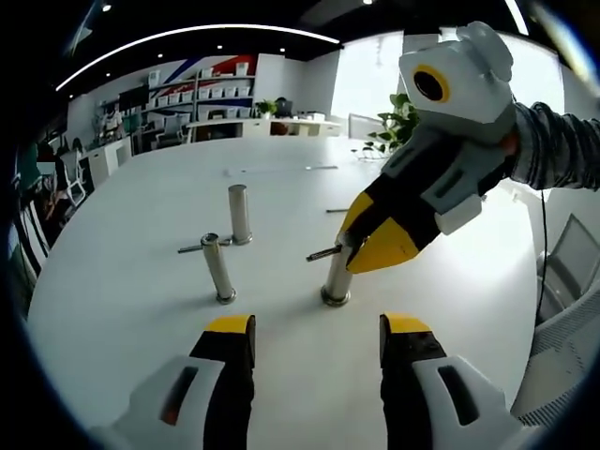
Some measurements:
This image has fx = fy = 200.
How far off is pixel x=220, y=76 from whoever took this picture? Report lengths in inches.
It's 128.1 in away.

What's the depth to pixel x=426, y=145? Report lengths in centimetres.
12.2 cm or so.

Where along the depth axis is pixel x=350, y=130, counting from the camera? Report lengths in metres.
1.462 m or so.

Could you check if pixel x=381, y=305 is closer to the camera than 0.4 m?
Yes.

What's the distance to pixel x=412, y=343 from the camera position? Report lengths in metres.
The depth is 0.071 m.

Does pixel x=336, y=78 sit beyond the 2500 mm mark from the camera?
Yes.

